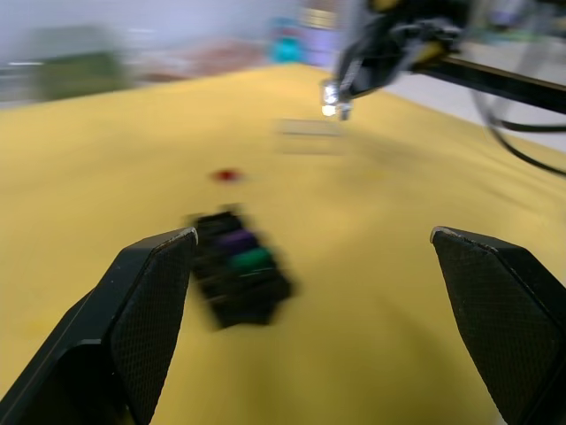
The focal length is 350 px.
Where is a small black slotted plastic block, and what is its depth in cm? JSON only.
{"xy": [236, 275], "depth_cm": 18.6}
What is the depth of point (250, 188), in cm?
29.8
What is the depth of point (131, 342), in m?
0.061
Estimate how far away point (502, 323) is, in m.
0.070
